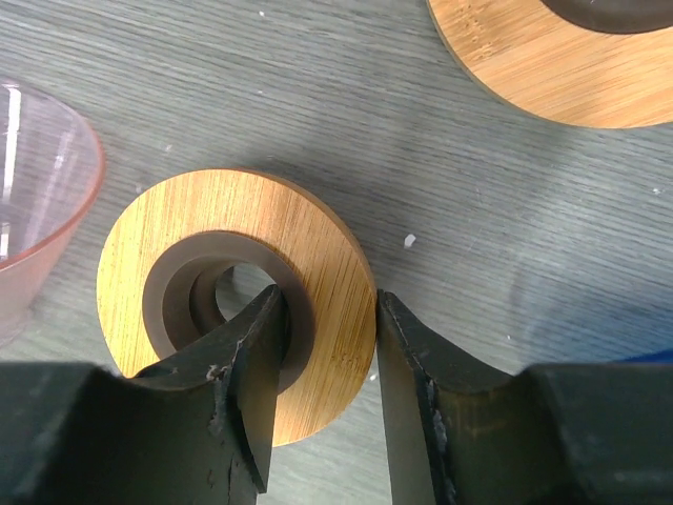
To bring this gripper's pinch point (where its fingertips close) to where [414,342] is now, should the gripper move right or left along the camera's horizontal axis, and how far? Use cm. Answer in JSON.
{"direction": "right", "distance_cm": 2.0}

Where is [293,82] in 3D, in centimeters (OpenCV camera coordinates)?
(-1.6, -6.1, 14.8)

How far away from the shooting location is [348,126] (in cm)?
14.8

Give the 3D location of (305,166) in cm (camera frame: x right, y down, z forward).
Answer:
(-1.2, -3.2, 15.6)

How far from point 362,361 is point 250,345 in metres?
0.051

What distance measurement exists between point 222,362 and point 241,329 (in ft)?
0.069

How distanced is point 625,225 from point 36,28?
233mm

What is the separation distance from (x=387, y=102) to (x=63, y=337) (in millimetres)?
193

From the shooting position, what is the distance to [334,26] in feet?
0.458

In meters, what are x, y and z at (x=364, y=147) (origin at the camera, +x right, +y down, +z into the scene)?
(0.010, -0.038, 0.149)

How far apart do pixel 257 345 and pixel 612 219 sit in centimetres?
12.4

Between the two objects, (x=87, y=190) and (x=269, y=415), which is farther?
(x=87, y=190)

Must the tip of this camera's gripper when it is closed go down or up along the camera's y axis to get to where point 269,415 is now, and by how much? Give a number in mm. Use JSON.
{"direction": "down", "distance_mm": 28}

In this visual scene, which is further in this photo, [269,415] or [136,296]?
[136,296]

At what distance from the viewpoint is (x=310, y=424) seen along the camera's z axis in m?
0.141

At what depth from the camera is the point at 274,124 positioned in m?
0.153

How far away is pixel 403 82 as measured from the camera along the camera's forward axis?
14.0 centimetres

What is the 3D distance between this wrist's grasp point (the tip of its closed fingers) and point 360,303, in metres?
0.024

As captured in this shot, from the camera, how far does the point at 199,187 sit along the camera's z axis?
0.130 metres

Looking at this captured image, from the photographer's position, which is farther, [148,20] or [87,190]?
[87,190]

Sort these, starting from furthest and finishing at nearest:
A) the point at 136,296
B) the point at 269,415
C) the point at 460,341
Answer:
the point at 460,341
the point at 136,296
the point at 269,415

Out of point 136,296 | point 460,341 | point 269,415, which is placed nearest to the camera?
point 269,415

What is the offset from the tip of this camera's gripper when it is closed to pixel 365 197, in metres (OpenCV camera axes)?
(0.013, -0.038, 0.005)

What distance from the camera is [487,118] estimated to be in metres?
0.138

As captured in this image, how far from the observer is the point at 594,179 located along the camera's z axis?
5.37 inches

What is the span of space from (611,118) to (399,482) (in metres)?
0.117

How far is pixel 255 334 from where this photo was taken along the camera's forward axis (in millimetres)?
98
